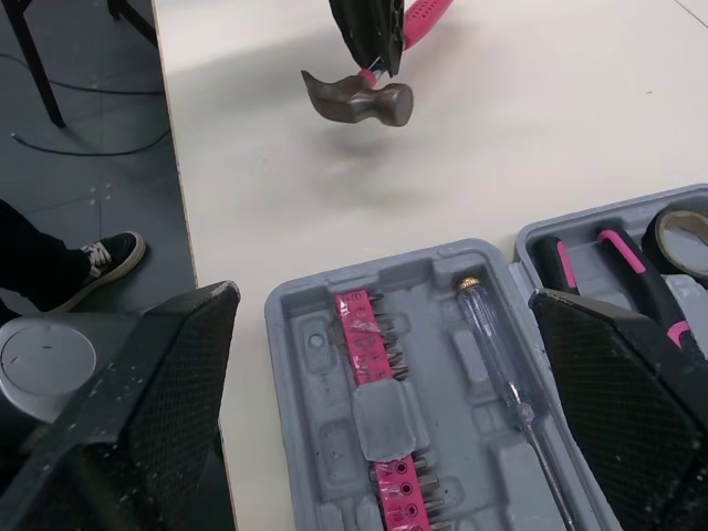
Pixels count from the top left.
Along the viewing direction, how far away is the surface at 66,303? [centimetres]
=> 104.9 centimetres.
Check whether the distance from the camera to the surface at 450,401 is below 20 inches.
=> Yes.
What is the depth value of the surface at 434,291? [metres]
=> 0.220 metres.
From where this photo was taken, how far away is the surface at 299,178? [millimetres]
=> 270 millimetres.
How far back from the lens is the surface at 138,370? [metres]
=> 0.061 metres.
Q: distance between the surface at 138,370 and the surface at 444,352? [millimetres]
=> 163 millimetres.
